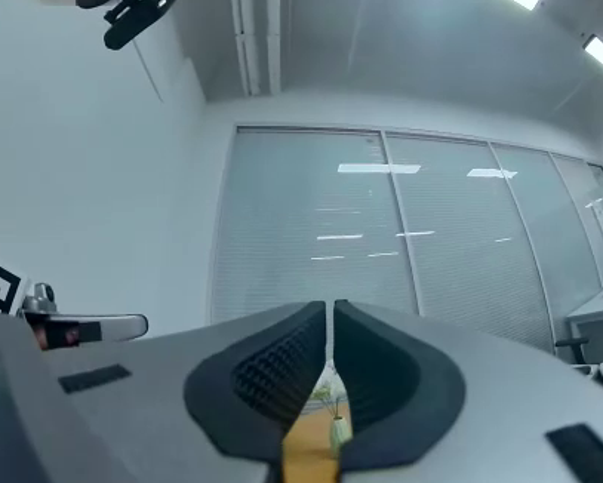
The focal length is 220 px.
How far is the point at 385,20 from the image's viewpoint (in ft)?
4.454

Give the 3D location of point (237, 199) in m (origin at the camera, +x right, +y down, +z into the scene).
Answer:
(-0.373, -0.236, 1.275)

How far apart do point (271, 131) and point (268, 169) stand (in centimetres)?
31.7

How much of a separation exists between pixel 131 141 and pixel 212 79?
1.115 meters

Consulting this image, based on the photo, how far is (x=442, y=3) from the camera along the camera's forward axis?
1.079 metres

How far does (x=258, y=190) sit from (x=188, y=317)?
77.5 centimetres

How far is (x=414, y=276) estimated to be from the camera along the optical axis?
1.170m

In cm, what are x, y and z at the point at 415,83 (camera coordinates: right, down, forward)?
(106.8, -145.7, 159.7)

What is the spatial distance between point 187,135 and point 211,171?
11.90 inches

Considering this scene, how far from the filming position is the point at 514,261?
1181 mm

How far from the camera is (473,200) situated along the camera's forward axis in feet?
4.246

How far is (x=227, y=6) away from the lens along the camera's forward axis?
45.06 inches

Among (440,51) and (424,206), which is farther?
(440,51)

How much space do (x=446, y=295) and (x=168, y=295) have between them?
1.494 meters

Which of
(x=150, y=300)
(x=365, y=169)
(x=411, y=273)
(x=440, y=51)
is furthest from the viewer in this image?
(x=440, y=51)

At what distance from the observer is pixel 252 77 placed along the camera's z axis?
4.390 ft

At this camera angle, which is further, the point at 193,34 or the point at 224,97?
the point at 224,97

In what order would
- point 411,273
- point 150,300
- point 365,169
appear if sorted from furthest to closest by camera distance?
point 365,169
point 411,273
point 150,300

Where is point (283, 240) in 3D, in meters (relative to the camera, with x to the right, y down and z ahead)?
(-0.096, -0.003, 1.222)

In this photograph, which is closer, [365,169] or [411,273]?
[411,273]

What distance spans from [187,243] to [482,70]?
11.026 ft

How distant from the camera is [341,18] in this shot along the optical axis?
138.3 centimetres

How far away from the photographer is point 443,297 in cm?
114.3
